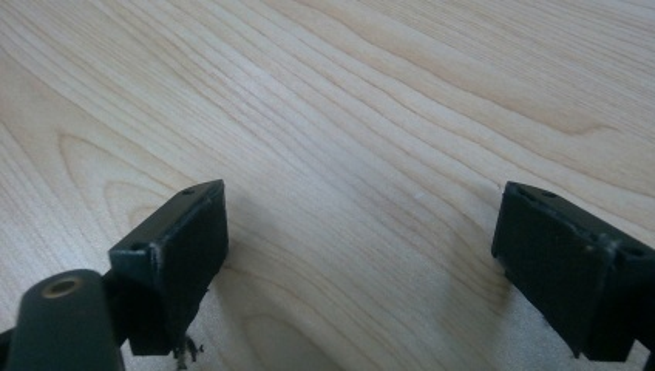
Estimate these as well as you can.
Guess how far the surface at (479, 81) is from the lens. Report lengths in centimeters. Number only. 13.3
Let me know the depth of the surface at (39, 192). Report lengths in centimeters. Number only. 11.1
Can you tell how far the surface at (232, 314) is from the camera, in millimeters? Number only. 94
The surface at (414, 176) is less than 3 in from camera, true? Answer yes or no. no
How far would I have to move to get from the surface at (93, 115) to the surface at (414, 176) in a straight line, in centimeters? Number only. 12.1
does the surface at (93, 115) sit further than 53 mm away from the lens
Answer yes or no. yes
